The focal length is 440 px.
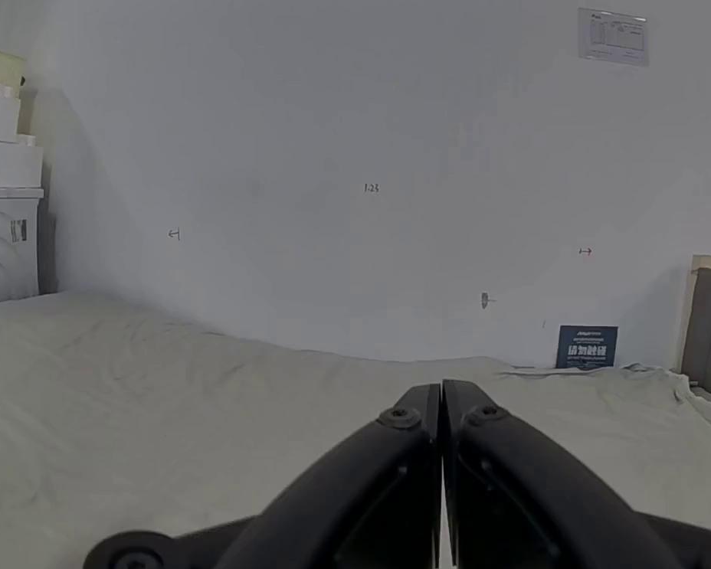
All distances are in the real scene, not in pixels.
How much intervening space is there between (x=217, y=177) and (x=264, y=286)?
36.6cm

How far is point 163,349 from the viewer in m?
1.099

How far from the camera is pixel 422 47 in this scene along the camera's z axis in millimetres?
1091

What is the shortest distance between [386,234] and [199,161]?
0.643m

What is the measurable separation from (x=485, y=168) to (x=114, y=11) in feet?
4.953

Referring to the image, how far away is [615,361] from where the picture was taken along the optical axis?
3.699 ft

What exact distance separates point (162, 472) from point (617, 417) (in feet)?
2.771

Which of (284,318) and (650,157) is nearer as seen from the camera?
(650,157)

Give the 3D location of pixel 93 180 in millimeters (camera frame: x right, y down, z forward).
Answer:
(-991, -329, 1433)

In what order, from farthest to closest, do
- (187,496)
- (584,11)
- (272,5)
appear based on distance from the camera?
(272,5)
(584,11)
(187,496)

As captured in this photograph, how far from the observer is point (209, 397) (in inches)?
34.85

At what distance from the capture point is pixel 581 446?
69.4 cm

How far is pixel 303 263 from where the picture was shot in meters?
1.281

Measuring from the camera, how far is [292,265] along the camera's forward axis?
129.1 cm

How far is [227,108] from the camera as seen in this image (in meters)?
1.258

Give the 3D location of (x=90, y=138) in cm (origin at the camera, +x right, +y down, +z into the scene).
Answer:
(-102.3, -47.9, 141.3)

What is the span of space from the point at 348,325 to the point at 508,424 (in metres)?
1.210

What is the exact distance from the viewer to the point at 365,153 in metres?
1.184

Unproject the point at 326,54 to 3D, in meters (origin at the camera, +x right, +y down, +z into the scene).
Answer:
(-0.109, -0.662, 1.158)

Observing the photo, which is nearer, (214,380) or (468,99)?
(214,380)

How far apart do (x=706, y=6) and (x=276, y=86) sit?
1411 millimetres

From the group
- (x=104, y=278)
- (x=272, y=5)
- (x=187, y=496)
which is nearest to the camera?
(x=187, y=496)
